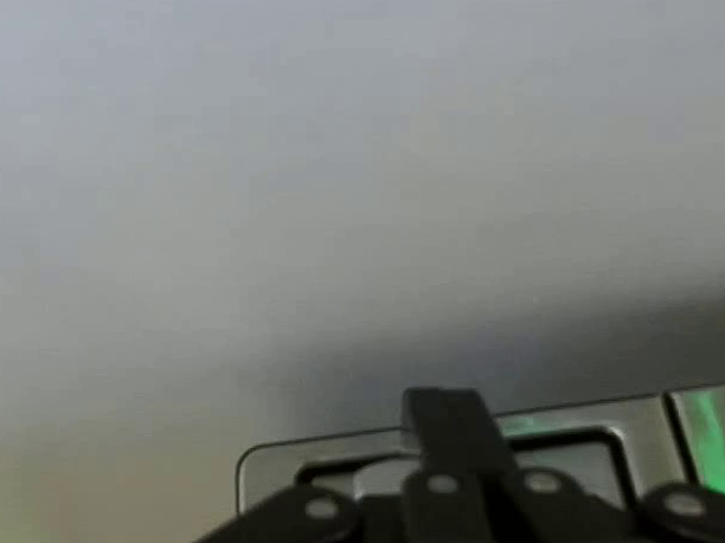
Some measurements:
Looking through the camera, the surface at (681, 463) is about 17 centimeters away.
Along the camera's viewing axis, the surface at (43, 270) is 17 centimeters out.
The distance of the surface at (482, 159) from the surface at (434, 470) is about 6 centimeters.
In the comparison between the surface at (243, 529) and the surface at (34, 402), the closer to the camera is the surface at (243, 529).
